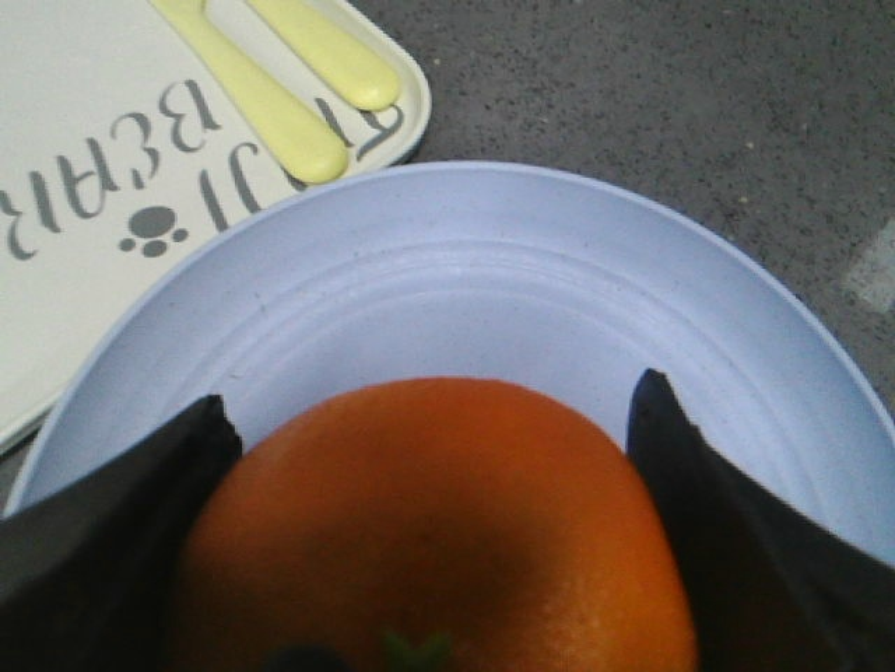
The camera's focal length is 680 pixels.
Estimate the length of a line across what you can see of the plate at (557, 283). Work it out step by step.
Real span ≈ 19.8 cm
Edge pixels: (114, 328), (858, 373)
Span in the image = sqrt((858 - 114)^2 + (373 - 328)^2) = 745 px
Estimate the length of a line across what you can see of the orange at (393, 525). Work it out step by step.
Real span ≈ 6.2 cm
Edge pixels: (196, 525), (659, 525)
Span in the image = 659 - 196 = 463 px
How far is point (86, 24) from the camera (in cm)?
26.3
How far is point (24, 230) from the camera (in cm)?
22.2
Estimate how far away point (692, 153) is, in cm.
25.7
